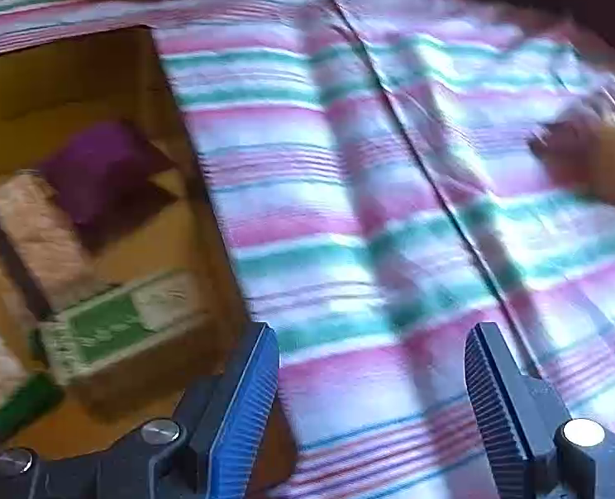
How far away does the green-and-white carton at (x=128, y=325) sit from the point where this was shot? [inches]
7.8 inches
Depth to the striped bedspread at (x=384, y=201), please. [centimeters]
30.1 centimeters
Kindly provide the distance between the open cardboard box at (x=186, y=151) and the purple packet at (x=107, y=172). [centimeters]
4.9 centimeters
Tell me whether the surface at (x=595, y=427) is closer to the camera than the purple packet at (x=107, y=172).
yes
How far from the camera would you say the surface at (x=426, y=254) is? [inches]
11.0 inches
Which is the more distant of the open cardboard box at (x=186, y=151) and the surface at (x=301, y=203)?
the surface at (x=301, y=203)
